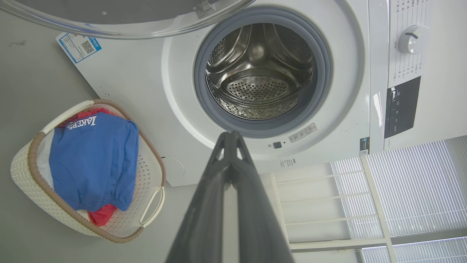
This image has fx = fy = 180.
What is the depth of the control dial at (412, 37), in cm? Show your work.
Actual size ≈ 5.7 cm
Edges: (410, 53), (415, 25)
Size in pixels = √((415 - 410)² + (53 - 25)²) = 28 px
Depth = focal length × actual size / size in pixels = 180 × 5.7 / 28 = 36.6 cm
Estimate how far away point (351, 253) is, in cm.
156.2
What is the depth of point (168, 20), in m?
0.245
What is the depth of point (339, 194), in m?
1.700
